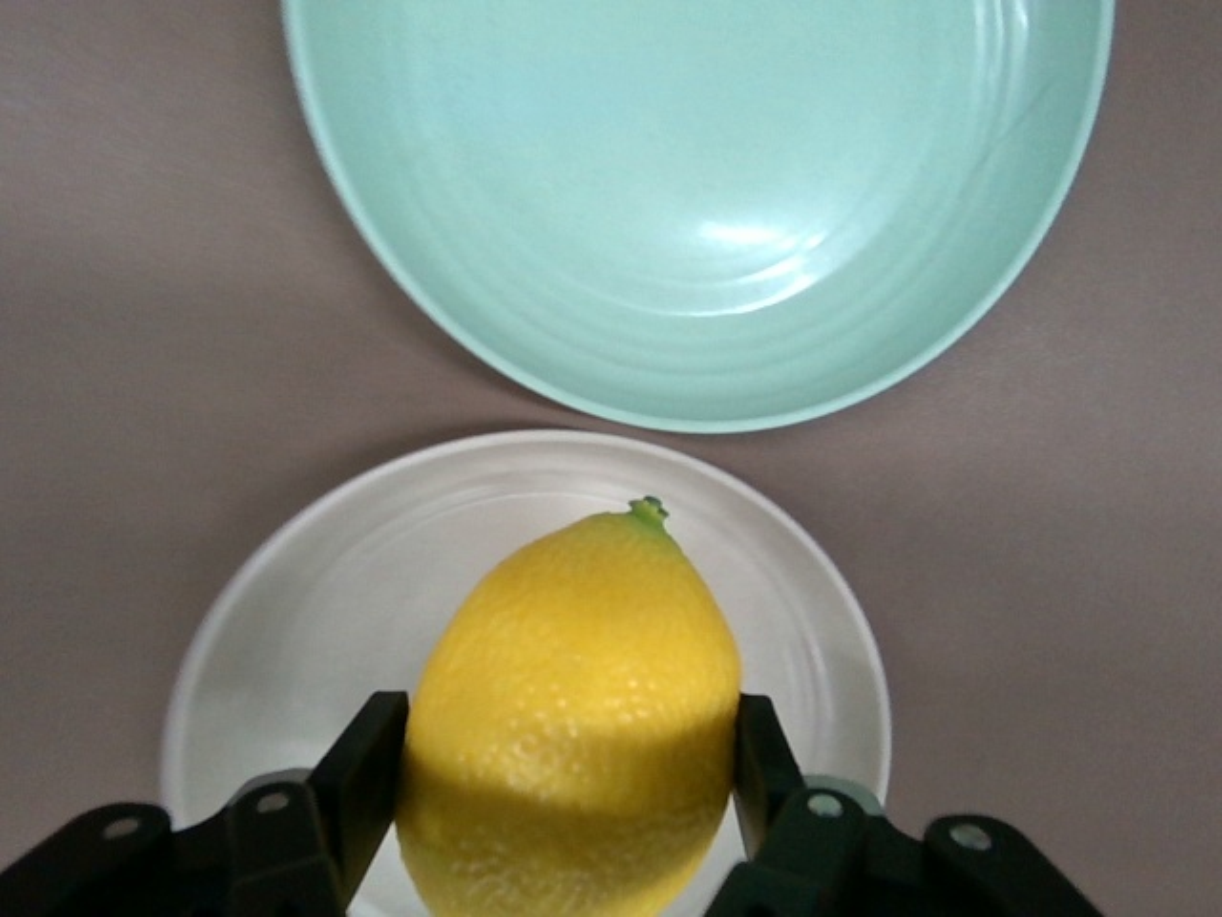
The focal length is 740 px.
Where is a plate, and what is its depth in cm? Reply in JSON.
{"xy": [715, 214], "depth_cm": 20.0}
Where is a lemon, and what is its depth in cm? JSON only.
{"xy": [569, 746], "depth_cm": 12.6}
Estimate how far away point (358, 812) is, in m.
0.126
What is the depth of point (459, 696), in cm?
13.4
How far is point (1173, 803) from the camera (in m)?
0.256
